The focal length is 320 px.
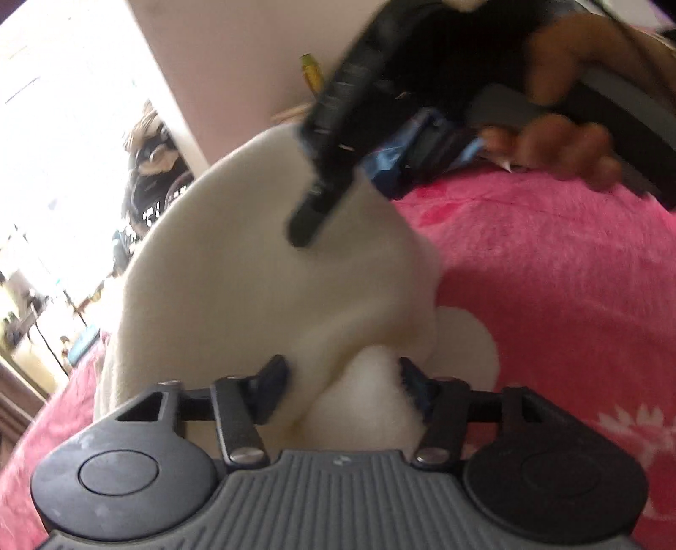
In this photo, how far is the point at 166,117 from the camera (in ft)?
4.131

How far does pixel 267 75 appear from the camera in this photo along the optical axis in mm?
1384

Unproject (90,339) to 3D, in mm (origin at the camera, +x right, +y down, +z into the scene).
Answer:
(-1152, 212, 1119)

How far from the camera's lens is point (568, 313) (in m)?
0.172

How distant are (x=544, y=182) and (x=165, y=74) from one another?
1.590 metres

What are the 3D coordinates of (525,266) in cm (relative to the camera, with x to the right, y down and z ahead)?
(14.9, -2.2, 22.2)

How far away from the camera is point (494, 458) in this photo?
56 mm

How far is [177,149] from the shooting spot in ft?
4.879

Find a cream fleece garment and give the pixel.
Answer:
(253, 262)

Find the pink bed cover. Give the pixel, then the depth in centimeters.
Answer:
(570, 296), 18.1 centimeters

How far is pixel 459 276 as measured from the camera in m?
0.238

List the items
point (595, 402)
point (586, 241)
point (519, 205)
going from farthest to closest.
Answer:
1. point (519, 205)
2. point (586, 241)
3. point (595, 402)

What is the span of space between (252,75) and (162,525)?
180.9 cm

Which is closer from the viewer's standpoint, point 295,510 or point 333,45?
point 295,510

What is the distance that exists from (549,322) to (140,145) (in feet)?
6.551

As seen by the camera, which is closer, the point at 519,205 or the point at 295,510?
the point at 295,510

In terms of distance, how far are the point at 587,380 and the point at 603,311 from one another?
0.193ft

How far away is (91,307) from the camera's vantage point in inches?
84.61

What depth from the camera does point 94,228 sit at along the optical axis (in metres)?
2.189
